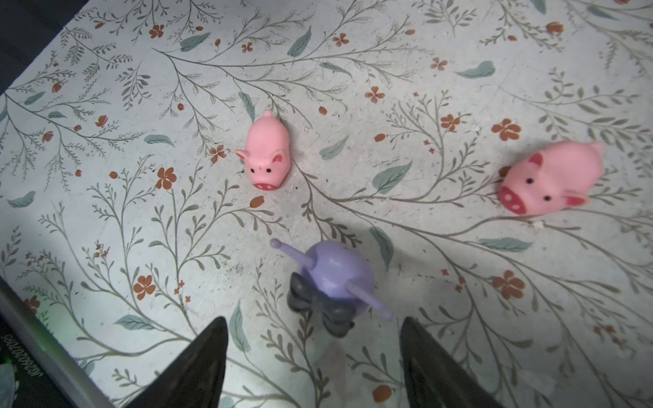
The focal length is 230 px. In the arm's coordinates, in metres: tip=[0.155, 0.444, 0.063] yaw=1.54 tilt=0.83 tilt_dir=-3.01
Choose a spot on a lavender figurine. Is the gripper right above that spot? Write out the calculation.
Lavender figurine: at (332, 285)
Where the gripper would land: (326, 315)
Gap right in the image ≈ 0.009 m
Gap up in the image ≈ 0.015 m
Image right, in the arm's axes = (cos(yaw), sin(yaw)) = (cos(1.54), sin(1.54)) = (0.031, 1.000)
Image up, in the arm's axes = (-sin(yaw), cos(yaw)) = (-1.000, 0.031)
Move = gap right · image right + gap up · image up = 0.009 · (0.031, 1.000) + 0.015 · (-1.000, 0.031) = (-0.015, 0.009) m
Target = tip + move = (0.155, 0.444) + (-0.015, 0.009) = (0.140, 0.453) m
Distance to move = √((-0.015)² + 0.009²) = 0.017 m
Lined up (within 0.02 m)? 0.017 < 0.02, so yes
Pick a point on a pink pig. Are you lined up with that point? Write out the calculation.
Pink pig: at (549, 182)
Where the gripper would land: (326, 315)
Gap right in the image ≈ 0.123 m
Gap up in the image ≈ 0.063 m
Image right, in the arm's axes = (cos(yaw), sin(yaw)) = (cos(1.54), sin(1.54)) = (0.031, 1.000)
Image up, in the arm's axes = (-sin(yaw), cos(yaw)) = (-1.000, 0.031)
Move = gap right · image right + gap up · image up = 0.123 · (0.031, 1.000) + 0.063 · (-1.000, 0.031) = (-0.059, 0.125) m
Target = tip + move = (0.155, 0.444) + (-0.059, 0.125) = (0.096, 0.569) m
Distance to move = √((-0.059)² + 0.125²) = 0.138 m
Lined up (within 0.02 m)? 0.138 ≥ 0.02, so no
